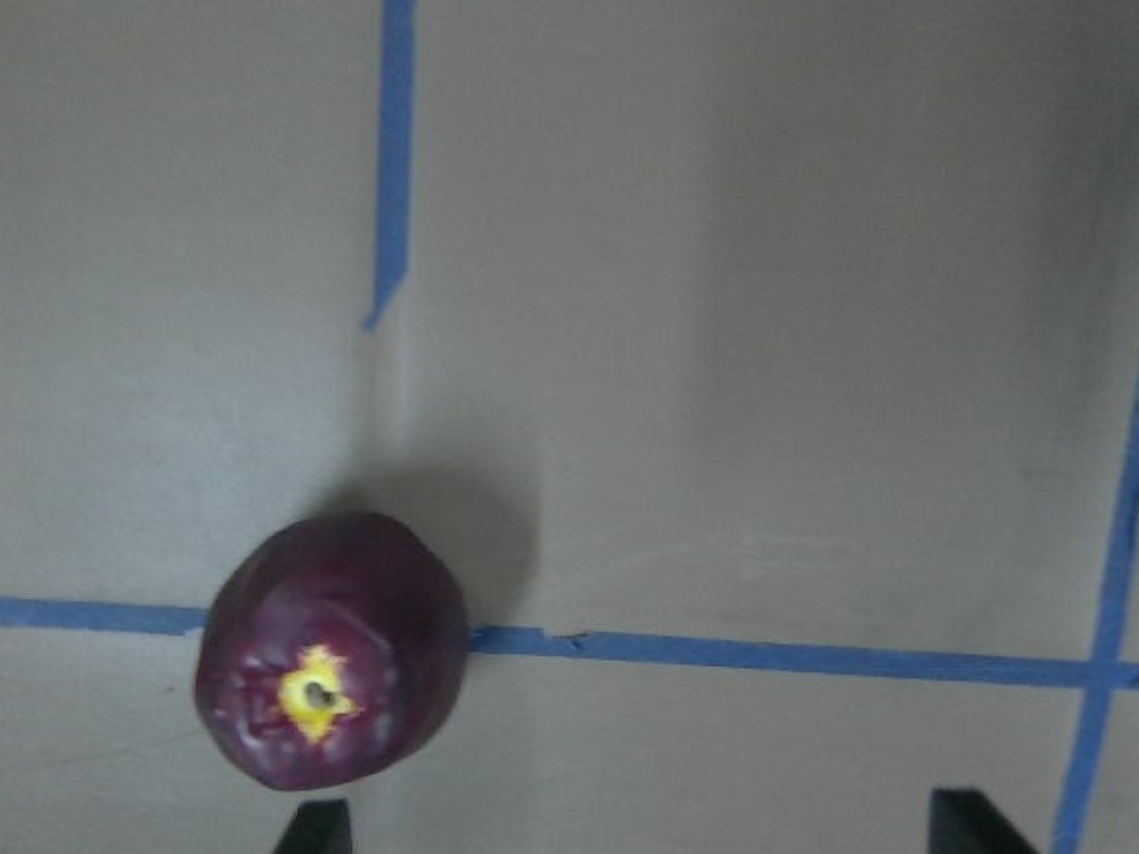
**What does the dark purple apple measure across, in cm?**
7.6 cm

